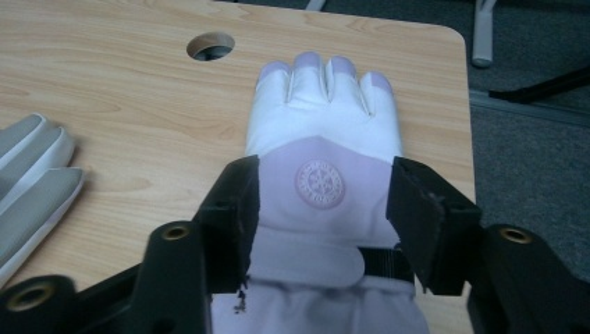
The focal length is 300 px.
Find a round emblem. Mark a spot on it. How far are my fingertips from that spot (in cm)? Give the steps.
Where the fingertips would meet: pixel (318, 190), depth ≈ 11.2 cm
Round emblem: pixel (320, 173), depth ≈ 17.6 cm
Ahead = object depth - fingertip depth = 17.6 - 11.2 = 6.4 cm
Right of the fingertips ≈ 0.7 cm
Down from the fingertips ≈ -0.5 cm
Total distance = √(ahead² + right² + down²) = √(6.4² + 0.7² + (-0.5)²) = 6.5 cm
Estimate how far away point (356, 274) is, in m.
0.14
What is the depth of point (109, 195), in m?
0.21
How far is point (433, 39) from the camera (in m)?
0.30
